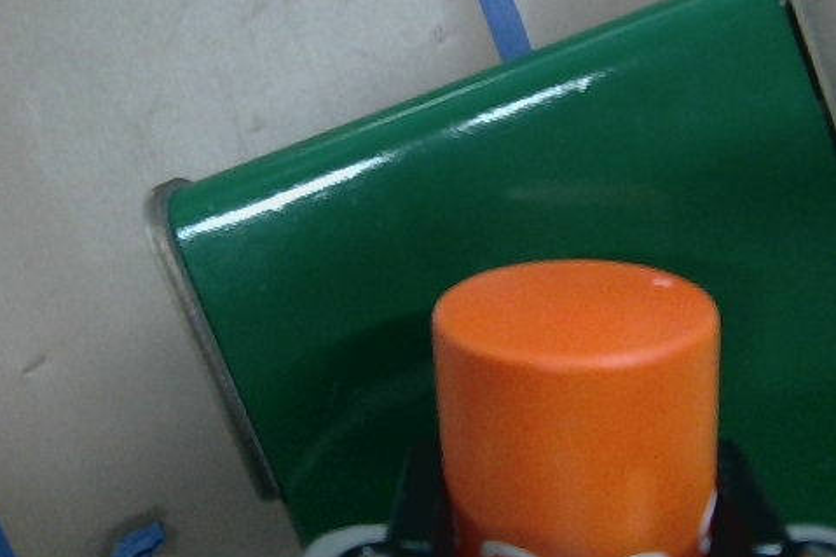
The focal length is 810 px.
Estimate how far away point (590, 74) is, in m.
0.18
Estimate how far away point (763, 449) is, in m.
0.18
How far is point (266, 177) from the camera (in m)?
0.19
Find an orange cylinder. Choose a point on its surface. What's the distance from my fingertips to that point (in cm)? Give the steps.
Where the fingertips would meet: at (581, 474), depth: about 16.0 cm
Orange cylinder: at (578, 364), depth: about 11.7 cm
Forward = object depth - fingertip depth = 11.7 - 16.0 = -4.3 cm
Right of the fingertips: about -0.4 cm
Down from the fingertips: about -3.2 cm
Distance = sqrt(forward^2 + right^2 + down^2) = sqrt((-4.3)^2 + (-0.4)^2 + (-3.2)^2) = 5.4 cm
